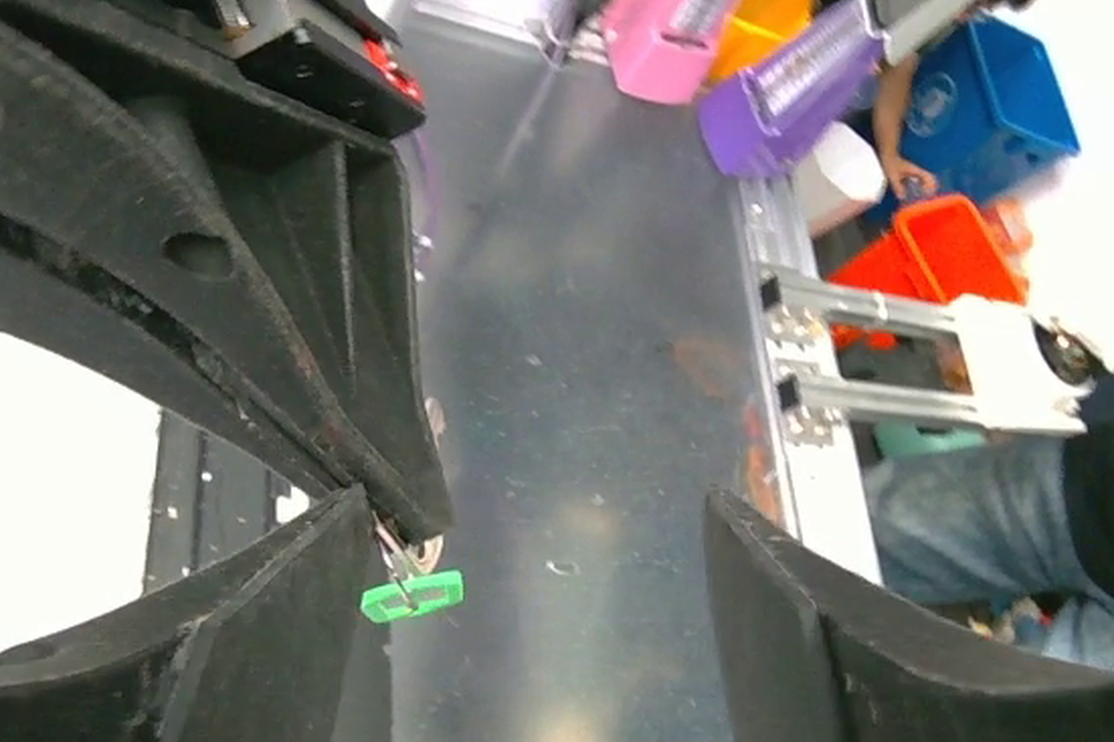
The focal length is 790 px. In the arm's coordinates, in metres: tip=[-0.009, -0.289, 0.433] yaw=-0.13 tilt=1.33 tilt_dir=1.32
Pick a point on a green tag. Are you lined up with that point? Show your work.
Green tag: at (423, 595)
Going straight down, the gripper lands at: (264, 686)
Gap right in the picture ≈ -0.011 m (measured in the arm's xy plane; from this camera angle, the point appears right of the landing spot)
Gap up in the picture ≈ -0.013 m (measured in the arm's xy plane; from this camera angle, the point appears above the landing spot)
Picture right, in the arm's axes = (cos(yaw), sin(yaw)) = (cos(-0.13), sin(-0.13)) = (0.992, -0.130)
Picture up, in the arm's axes = (-sin(yaw), cos(yaw)) = (0.130, 0.992)
Move = gap right × picture right + gap up × picture up = -0.011 × (0.992, -0.130) + (-0.013) × (0.130, 0.992) = (-0.013, -0.011) m
Target = tip + move = (-0.009, -0.289) + (-0.013, -0.011) = (-0.022, -0.300) m
Length of the move = √((-0.013)² + (-0.011)²) = 0.017 m
Lined up (within 0.02 m)? 0.017 < 0.02, so yes
